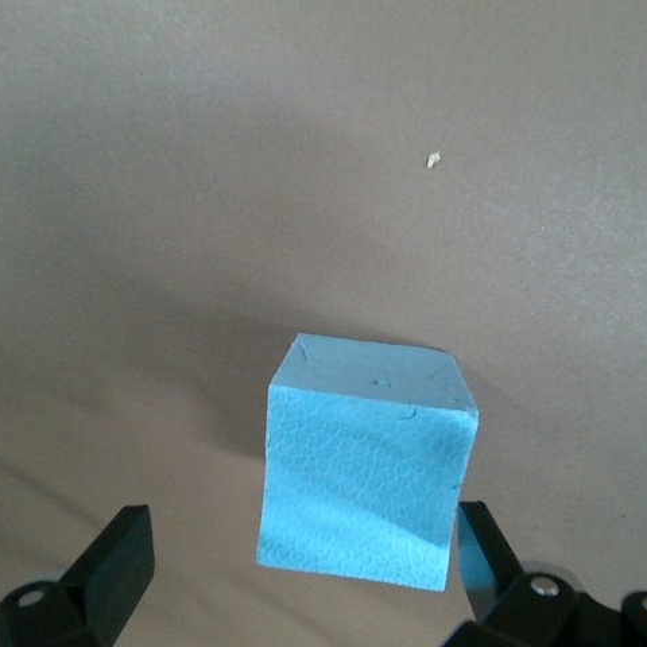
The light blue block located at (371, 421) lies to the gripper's right.
